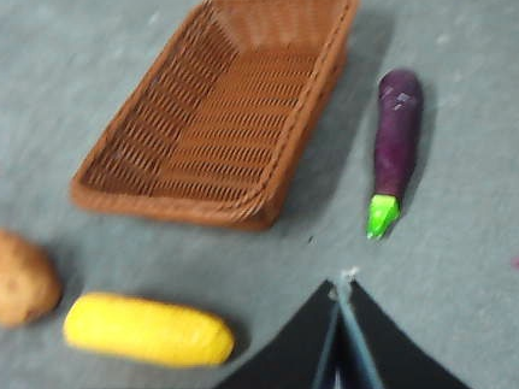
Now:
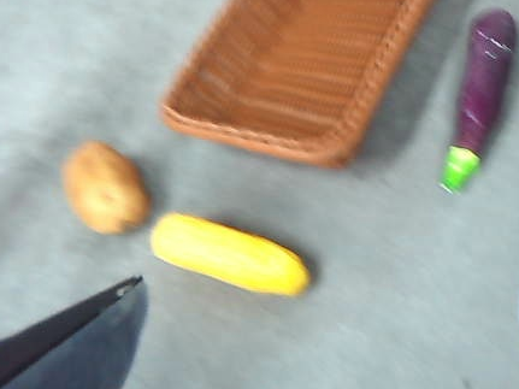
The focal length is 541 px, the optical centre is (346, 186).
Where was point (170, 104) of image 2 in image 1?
[80, 180]
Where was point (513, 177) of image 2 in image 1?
[434, 218]
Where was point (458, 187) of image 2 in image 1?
[381, 233]
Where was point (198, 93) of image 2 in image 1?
[110, 169]
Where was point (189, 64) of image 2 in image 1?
[101, 142]
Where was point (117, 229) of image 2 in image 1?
[23, 318]
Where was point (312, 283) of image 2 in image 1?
[239, 348]
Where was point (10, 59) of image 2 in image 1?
out of view
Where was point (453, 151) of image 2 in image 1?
[374, 200]
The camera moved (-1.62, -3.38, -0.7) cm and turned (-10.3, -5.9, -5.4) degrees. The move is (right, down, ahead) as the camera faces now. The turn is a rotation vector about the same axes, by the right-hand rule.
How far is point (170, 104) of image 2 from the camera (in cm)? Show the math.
Match in image 1: (80, 180)
Lens distortion: small
Corrected for the turn = (80, 180) rotated by (10.3, 5.9, 5.4) degrees = (147, 62)
Disparity in y = 62 - 104 = -42 px
Pixels from centre = 62 - 186 = -124 px
Depth = (focal length × move down - pixels from centre × move ahead) / disparity = (541 × (-3.38) - (-124) × (-0.7)) / (-42) = (-1828.58 - 86.8) / (-42) = -1915.38 / (-42) = 45.6 cm
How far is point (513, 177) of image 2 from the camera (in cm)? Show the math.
Match in image 1: (434, 218)
Lens distortion: small
Corrected for the turn = (434, 218) rotated by (10.3, 5.9, 5.4) degrees = (494, 131)
Disparity in y = 131 - 177 = -46 px
Pixels from centre = 131 - 186 = -55 px
Depth = (focal length × move down - pixels from centre × move ahead) / disparity = (541 × (-3.38) - (-55) × (-0.7)) / (-46) = (-1828.58 - 38.5) / (-46) = -1867.08 / (-46) = 40.6 cm
